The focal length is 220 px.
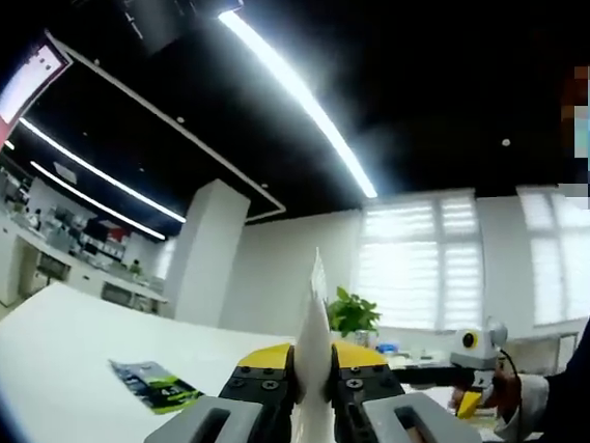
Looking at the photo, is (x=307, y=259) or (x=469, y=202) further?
(x=307, y=259)

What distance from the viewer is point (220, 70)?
174.1 cm

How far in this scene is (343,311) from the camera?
1.078 m

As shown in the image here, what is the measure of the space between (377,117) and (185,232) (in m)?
2.972

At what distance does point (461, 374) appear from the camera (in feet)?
0.628

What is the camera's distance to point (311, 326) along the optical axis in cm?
8.6

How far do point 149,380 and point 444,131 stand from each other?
109.93 inches

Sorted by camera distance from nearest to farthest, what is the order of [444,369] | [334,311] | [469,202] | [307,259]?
[444,369] < [334,311] < [469,202] < [307,259]

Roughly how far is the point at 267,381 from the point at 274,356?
0.020 meters

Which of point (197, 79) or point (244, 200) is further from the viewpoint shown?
point (244, 200)

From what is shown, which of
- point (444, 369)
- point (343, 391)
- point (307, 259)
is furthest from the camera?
point (307, 259)

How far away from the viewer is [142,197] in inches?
149.76

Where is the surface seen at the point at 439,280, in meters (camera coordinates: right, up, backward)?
(1.640, -0.640, -2.050)

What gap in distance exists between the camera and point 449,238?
2.192 metres

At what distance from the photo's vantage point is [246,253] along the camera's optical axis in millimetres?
4083

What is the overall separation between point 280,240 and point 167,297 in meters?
2.060

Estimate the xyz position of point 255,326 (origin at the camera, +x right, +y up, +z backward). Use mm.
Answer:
(-640, -1627, -3141)

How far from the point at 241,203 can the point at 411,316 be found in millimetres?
2864

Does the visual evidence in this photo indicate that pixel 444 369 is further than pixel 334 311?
No

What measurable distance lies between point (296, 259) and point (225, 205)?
1.347m

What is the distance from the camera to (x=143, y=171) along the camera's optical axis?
10.846 feet

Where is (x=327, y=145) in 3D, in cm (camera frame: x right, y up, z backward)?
(37.4, 91.5, -251.8)

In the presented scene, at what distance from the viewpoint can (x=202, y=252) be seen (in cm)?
276.3
